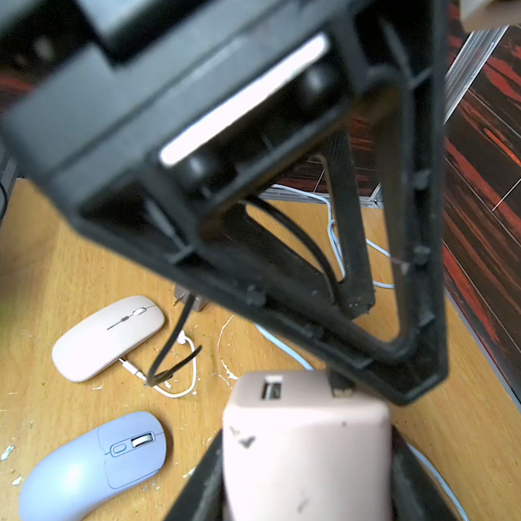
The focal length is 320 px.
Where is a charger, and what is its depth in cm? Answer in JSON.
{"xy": [306, 440], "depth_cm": 7.2}
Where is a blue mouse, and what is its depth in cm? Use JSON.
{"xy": [112, 458], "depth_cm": 27.6}
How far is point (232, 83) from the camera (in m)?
0.04
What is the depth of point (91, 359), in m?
0.33
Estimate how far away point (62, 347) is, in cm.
33.1
